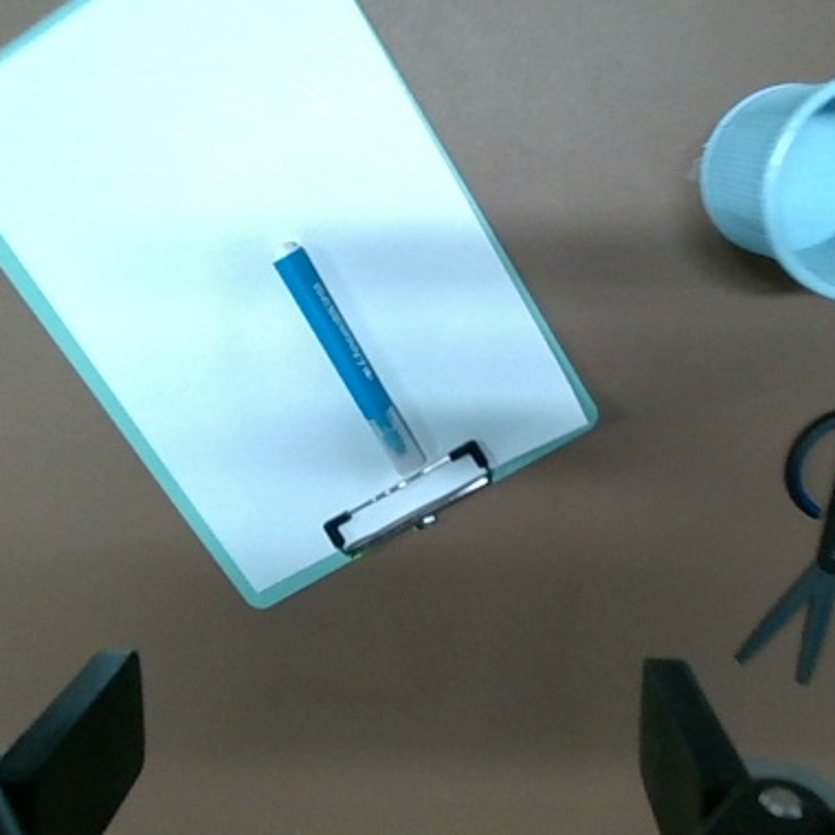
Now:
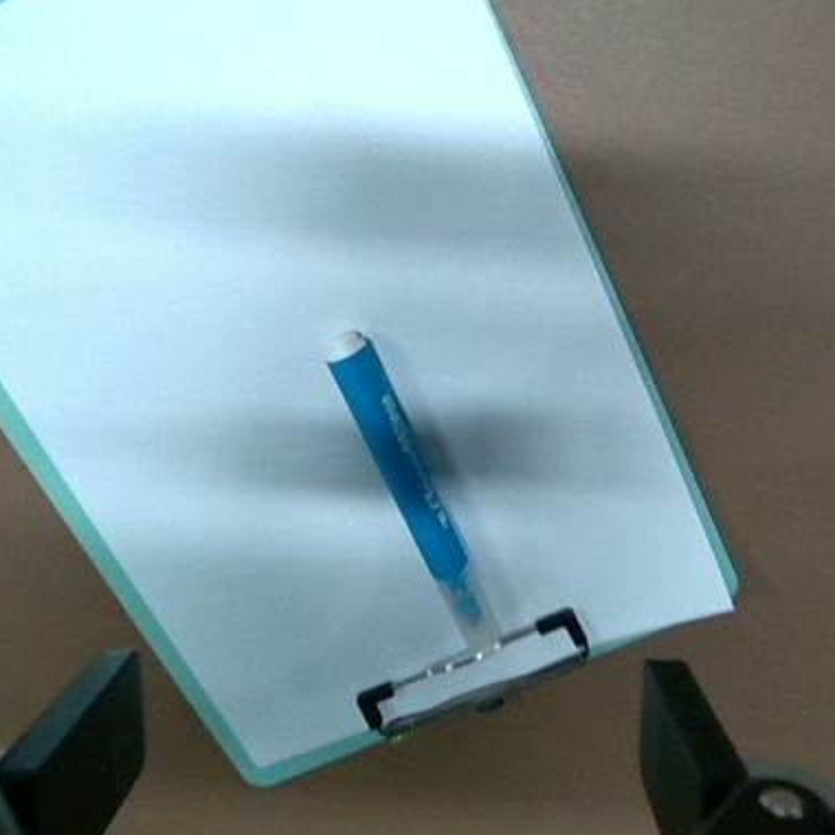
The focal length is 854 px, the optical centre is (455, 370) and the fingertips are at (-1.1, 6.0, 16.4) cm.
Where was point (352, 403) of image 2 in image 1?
[293, 291]
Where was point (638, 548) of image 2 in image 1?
[516, 386]
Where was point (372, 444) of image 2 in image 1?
[310, 320]
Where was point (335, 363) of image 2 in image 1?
[278, 262]
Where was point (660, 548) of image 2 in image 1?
[532, 385]
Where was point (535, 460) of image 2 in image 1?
[430, 323]
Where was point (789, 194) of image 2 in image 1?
[588, 115]
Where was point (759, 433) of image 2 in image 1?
[594, 294]
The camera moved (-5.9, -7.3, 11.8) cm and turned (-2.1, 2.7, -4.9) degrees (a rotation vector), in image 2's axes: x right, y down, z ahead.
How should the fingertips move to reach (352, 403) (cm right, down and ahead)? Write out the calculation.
Match in image 1: (293, 291)
Lens distortion: small
Without the rotation = (293, 291) rotated by (2.1, -2.7, 4.9) degrees = (259, 243)
Parallax in y = 243 - 403 = -160 px
Pixels from centre = 243 - 370 = -127 px
Depth = (focal length * move down - pixels from centre * move ahead) / parallax = (854 * (-7.3) - (-127) * 11.8) / (-160) = (-6234.2 - (-1498.6)) / (-160) = -4735.6 / (-160) = 29.6 cm
Right of the camera = (x - centre x) * depth / focal length = (352 - 455) * 29.6 / 854 = -3.6 cm
Down from the camera = (y - centre y) * depth / focal length = (403 - 370) * 29.6 / 854 = 1.1 cm
From the fingertips = (right, down, depth) - fingertips = (-3.6, 1.1, 29.6) - (-1.1, 6.0, 16.4) = (-2.5, -4.9, 13.2) cm
Between the fingers? no
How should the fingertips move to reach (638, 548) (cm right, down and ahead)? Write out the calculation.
Match in image 1: (516, 386)
Lens distortion: small
Without the rotation = (516, 386) rotated by (2.1, -2.7, 4.9) degrees = (475, 358)
Parallax in y = 358 - 548 = -190 px
Pixels from centre = 358 - 370 = -12 px
Depth = (focal length * move down - pixels from centre * move ahead) / parallax = (854 * (-7.3) - (-12) * 11.8) / (-190) = (-6234.2 - (-141.6)) / (-190) = -6092.6 / (-190) = 32.1 cm
Right of the camera = (x - centre x) * depth / focal length = (638 - 455) * 32.1 / 854 = 6.9 cm
Down from the camera = (y - centre y) * depth / focal length = (548 - 370) * 32.1 / 854 = 6.7 cm
From the fingertips = (right, down, depth) - fingertips = (6.9, 6.7, 32.1) - (-1.1, 6.0, 16.4) = (8.0, 0.7, 15.7) cm
Between the fingers? no
